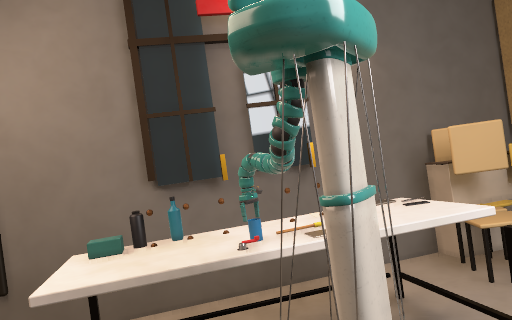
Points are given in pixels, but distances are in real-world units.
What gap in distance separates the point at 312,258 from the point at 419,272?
93.5 centimetres

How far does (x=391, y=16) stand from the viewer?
4.073 metres

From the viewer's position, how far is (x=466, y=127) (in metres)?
3.425

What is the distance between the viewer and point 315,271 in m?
3.789

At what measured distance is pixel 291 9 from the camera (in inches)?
43.57

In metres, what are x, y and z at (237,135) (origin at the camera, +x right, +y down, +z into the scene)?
(-0.166, -0.220, 3.663)

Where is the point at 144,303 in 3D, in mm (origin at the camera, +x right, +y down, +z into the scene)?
(-938, 1207, 3425)

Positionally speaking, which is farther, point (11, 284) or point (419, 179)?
point (419, 179)

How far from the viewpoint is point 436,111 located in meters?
4.154

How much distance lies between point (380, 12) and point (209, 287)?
3.097 metres

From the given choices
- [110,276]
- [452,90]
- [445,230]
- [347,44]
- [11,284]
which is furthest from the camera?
[452,90]

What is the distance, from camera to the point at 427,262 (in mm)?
3818

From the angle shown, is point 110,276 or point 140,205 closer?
point 110,276

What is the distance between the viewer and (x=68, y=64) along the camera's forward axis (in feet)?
11.004

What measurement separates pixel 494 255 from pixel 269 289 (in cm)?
209.5

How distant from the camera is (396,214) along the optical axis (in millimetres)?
2296

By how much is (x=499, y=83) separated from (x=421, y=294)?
261.7 centimetres

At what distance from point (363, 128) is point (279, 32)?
299.5 centimetres

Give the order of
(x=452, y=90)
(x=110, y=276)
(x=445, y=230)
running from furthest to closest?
(x=452, y=90) → (x=445, y=230) → (x=110, y=276)

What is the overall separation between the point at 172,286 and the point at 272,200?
1145 mm

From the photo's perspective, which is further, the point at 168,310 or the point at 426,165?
the point at 426,165

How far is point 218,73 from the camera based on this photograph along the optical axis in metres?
3.643

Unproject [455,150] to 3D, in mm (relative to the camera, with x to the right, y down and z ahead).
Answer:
(1684, -80, 3437)
